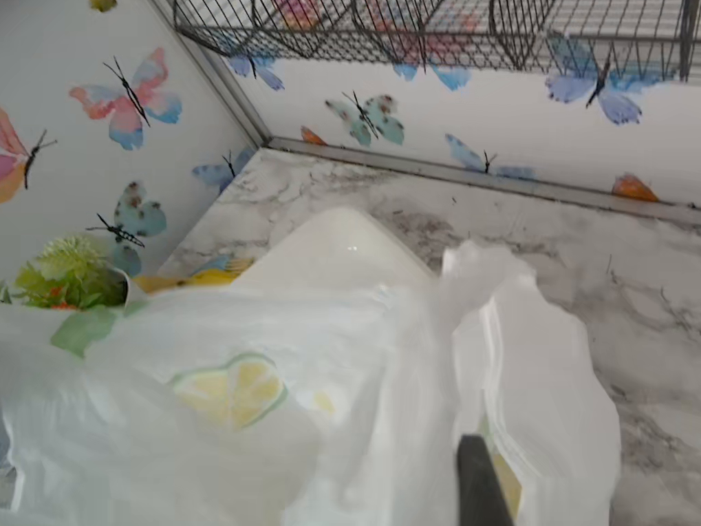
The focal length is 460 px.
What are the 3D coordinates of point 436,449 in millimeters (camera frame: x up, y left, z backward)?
(-54, -29, -151)

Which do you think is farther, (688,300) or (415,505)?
(688,300)

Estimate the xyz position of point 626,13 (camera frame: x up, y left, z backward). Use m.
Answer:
(0.203, -0.240, -0.345)

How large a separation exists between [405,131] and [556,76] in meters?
0.262

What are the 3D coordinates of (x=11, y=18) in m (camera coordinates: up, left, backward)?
(0.284, 0.407, -0.632)

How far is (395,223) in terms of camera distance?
64.6 cm

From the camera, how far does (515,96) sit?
0.514 metres

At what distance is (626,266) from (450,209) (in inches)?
9.27

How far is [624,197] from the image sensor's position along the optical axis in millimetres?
529

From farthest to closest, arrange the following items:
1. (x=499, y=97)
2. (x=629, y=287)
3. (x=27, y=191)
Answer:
(x=27, y=191) > (x=499, y=97) > (x=629, y=287)

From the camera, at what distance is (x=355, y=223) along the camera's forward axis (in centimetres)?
59.2

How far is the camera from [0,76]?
2.111 feet

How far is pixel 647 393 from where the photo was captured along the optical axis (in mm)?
403

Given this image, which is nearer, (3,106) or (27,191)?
(3,106)

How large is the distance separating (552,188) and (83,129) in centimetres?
66.2

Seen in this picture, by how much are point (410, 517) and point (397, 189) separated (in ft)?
1.859

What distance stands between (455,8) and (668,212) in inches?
13.08

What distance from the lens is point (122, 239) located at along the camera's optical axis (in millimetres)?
807

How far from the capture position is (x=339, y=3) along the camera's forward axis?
1.759 feet

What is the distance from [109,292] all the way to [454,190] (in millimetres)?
431

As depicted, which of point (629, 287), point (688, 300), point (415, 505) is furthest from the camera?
point (629, 287)

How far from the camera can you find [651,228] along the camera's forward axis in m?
0.478

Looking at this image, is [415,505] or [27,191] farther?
[27,191]
